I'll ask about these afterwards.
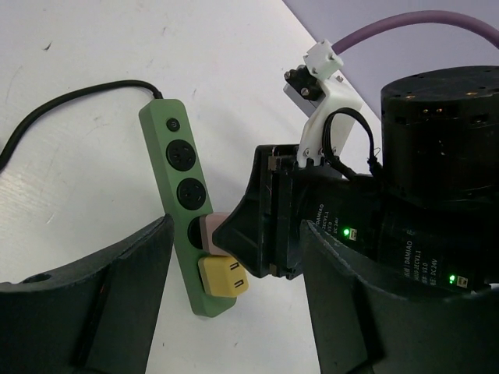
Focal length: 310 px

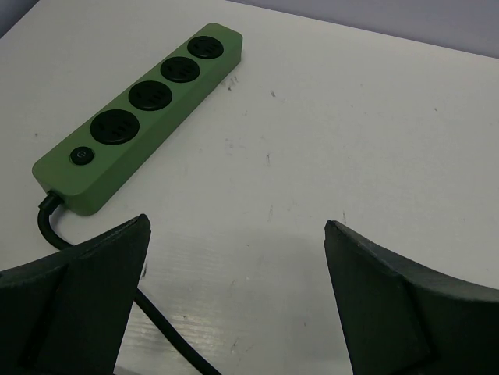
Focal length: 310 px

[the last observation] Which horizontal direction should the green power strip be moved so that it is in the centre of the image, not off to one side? Right
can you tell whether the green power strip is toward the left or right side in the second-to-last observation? Left
